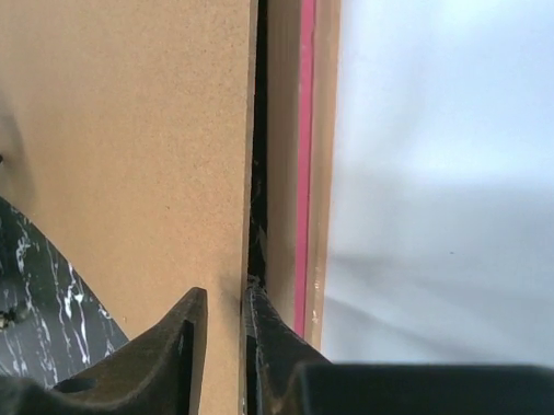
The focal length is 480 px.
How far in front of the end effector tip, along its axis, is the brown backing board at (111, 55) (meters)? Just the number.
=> 0.12
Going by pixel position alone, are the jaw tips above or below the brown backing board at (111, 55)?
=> below
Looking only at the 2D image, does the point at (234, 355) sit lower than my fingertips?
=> yes
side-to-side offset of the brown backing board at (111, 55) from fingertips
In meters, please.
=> left: 0.05
